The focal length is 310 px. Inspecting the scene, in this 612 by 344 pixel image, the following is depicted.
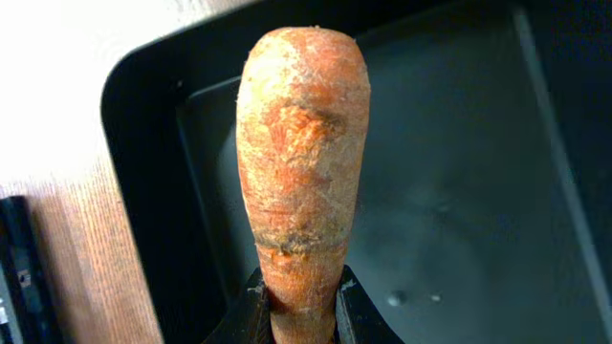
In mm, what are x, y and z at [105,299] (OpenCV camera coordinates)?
(-115, 73, 177)

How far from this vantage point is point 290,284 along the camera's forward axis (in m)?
0.07

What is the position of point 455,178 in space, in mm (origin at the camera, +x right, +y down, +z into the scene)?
(67, 2, 139)

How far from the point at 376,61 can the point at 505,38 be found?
0.184 ft

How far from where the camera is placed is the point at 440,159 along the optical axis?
0.460ft

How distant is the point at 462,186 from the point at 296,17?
102 millimetres

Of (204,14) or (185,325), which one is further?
(204,14)

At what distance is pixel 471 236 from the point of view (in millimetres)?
139

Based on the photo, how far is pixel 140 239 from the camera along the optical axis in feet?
0.42

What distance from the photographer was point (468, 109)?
0.14 metres

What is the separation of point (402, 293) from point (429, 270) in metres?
0.02

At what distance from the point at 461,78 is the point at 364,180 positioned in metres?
0.06

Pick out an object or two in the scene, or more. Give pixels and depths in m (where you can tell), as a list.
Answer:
- small orange carrot [301,163]
- shallow black rectangular tray [478,191]: 0.138 m

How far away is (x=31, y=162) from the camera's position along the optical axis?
0.18 metres

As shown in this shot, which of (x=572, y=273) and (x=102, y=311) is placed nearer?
(x=572, y=273)

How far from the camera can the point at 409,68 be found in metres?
0.14

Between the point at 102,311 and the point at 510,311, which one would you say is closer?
the point at 510,311

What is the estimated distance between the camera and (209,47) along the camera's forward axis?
0.13 meters
